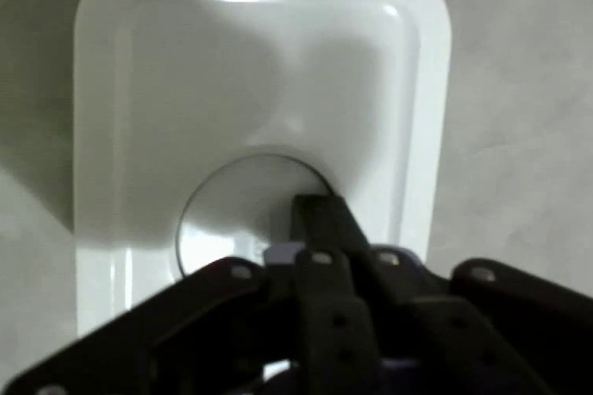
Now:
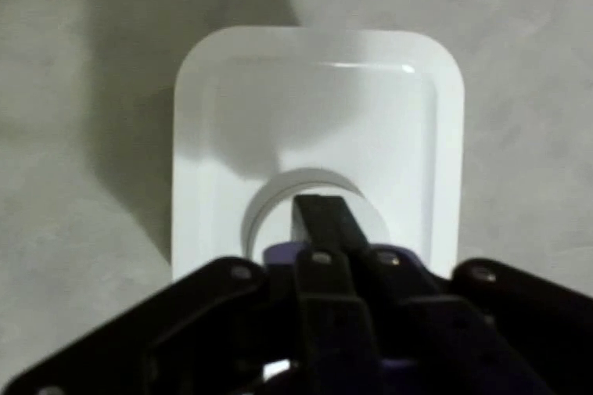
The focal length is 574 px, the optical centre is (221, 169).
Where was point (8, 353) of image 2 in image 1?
out of view
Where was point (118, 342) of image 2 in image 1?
on the gripper
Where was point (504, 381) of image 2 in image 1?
on the gripper
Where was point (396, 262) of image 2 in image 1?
on the gripper
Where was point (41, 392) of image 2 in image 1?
on the gripper
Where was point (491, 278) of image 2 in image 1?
on the gripper
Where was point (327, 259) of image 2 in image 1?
on the gripper
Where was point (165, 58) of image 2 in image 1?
out of view
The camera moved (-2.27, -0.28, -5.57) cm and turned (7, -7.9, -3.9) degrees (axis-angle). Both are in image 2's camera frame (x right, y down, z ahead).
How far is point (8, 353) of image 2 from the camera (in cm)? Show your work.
Match in image 1: out of view, so can't triangulate
Depth ≈ 37.5 cm
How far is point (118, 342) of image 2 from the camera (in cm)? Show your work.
Match in image 1: it moves with the camera, so can't triangulate
Depth ≈ 9.8 cm
